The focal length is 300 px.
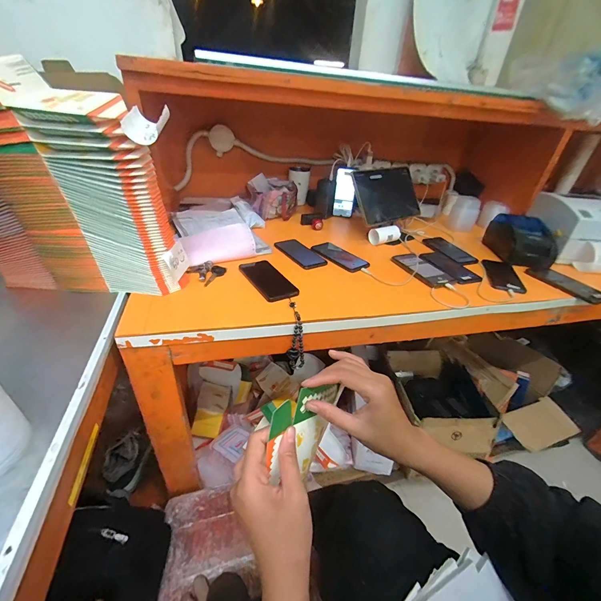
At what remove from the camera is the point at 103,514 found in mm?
592

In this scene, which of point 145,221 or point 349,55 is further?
point 349,55

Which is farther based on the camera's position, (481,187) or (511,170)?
(481,187)

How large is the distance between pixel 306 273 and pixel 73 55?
3.092 ft

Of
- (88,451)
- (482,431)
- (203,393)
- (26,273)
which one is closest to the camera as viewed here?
(88,451)

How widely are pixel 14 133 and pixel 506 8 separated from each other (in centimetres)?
147.5

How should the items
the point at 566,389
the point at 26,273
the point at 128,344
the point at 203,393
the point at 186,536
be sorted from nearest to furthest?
the point at 128,344 → the point at 26,273 → the point at 186,536 → the point at 203,393 → the point at 566,389

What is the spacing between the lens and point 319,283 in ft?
2.46

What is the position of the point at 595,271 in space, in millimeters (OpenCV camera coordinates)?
(846, -82, 874)

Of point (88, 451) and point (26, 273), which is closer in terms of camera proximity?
point (88, 451)

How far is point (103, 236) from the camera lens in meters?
0.54

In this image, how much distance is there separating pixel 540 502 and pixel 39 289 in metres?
0.87

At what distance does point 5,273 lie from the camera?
0.61 metres

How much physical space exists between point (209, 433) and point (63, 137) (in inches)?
35.49

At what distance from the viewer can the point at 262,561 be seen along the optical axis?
0.804 ft

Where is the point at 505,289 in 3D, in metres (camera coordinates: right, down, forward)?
(0.503, -0.028, 0.745)

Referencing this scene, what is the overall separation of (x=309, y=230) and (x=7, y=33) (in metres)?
0.95

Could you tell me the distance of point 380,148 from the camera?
155.2 centimetres

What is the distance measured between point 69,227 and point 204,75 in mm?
400

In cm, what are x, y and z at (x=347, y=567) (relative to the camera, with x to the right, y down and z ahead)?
(6.5, 36.8, 42.0)

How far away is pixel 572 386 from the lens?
1.35 metres

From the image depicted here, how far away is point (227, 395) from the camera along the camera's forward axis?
1095mm

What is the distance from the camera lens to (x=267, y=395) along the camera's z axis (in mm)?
1163
